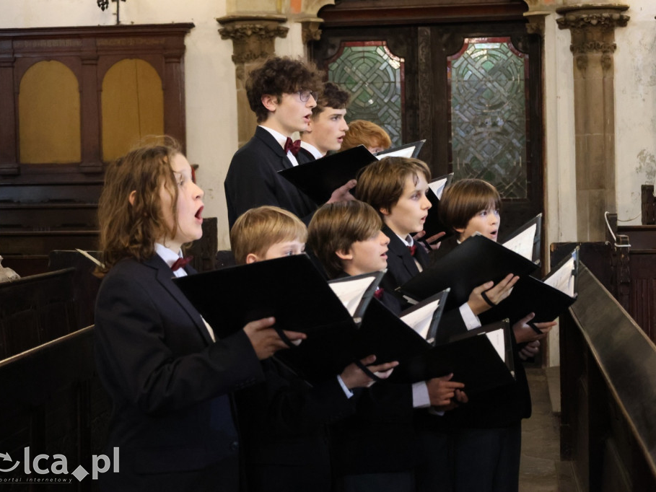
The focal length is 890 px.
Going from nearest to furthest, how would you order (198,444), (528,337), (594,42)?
(198,444)
(528,337)
(594,42)

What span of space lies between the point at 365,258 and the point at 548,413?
12.7ft

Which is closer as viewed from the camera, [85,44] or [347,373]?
[347,373]

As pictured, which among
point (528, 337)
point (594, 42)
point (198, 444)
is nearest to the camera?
point (198, 444)

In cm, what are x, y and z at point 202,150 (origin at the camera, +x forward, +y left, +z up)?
(811, 114, 87)

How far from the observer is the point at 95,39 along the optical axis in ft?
26.7

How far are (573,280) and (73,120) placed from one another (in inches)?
255

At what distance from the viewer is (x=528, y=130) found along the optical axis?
803 centimetres

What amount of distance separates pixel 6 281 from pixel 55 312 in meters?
0.46

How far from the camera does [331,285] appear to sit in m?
1.80

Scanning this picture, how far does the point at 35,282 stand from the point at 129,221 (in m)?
3.00

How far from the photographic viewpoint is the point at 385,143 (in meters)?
3.85

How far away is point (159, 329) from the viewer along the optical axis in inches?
70.6

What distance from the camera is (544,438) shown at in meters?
5.09

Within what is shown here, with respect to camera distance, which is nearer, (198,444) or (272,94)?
(198,444)

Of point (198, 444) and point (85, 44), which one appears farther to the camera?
point (85, 44)

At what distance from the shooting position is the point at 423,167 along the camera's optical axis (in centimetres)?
285

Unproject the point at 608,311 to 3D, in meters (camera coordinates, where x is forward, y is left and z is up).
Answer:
(2.99, -0.94, -0.22)

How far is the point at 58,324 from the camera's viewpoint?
4.92 metres

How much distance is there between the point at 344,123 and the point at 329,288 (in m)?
2.02

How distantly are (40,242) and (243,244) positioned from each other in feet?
14.1

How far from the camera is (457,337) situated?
2.28 meters

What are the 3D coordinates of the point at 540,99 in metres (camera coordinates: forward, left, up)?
(7.96, -1.90, 1.31)
